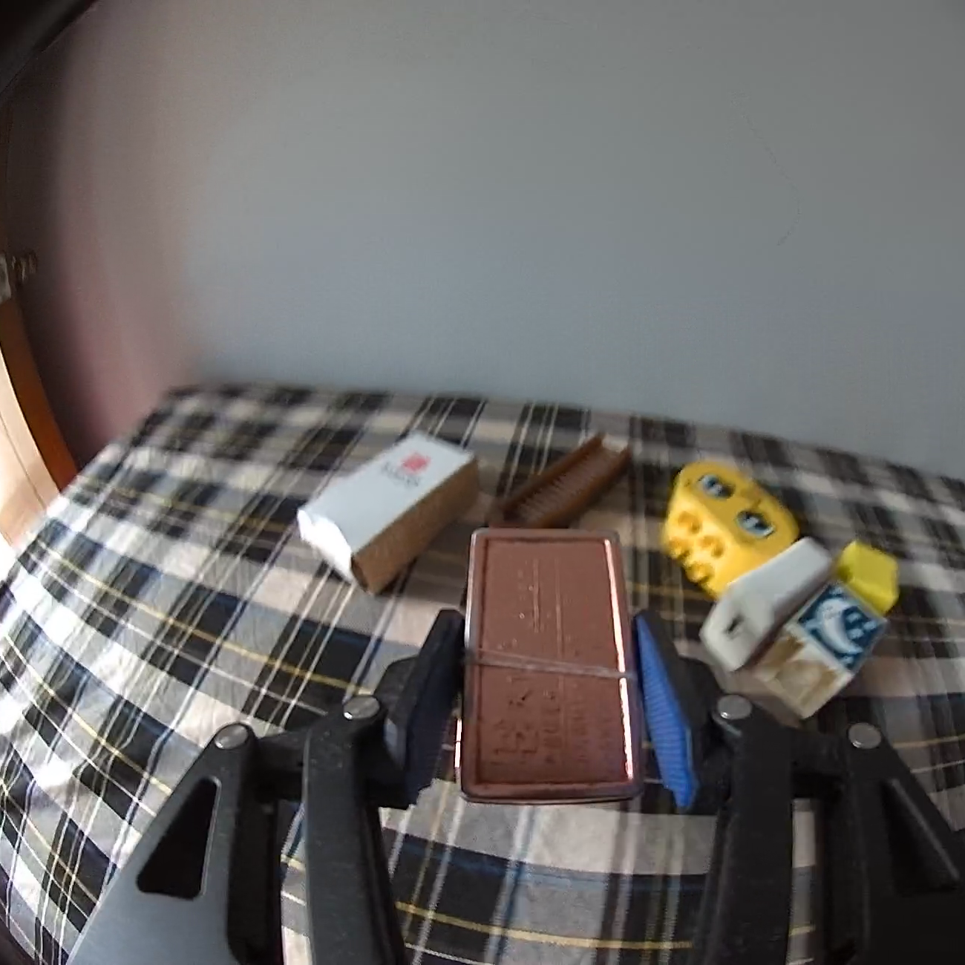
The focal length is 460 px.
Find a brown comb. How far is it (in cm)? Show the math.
Location: (561, 483)
Edges: (545, 468), (581, 515)
Span in pixels = √((581 − 545)² + (515 − 468)²) = 59 px
Real span ≈ 2.9 cm
Depth = focal length × real span / span in pixels = 460 × 2.9 / 59 = 22.6 cm
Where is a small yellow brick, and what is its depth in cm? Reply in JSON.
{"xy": [869, 580], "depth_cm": 15.5}
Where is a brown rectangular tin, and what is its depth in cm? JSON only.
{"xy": [550, 661], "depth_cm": 10.4}
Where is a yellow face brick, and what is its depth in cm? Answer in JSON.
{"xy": [728, 520], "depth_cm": 17.6}
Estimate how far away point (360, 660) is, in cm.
15.2
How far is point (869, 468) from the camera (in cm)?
27.7
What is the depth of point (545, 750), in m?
0.090
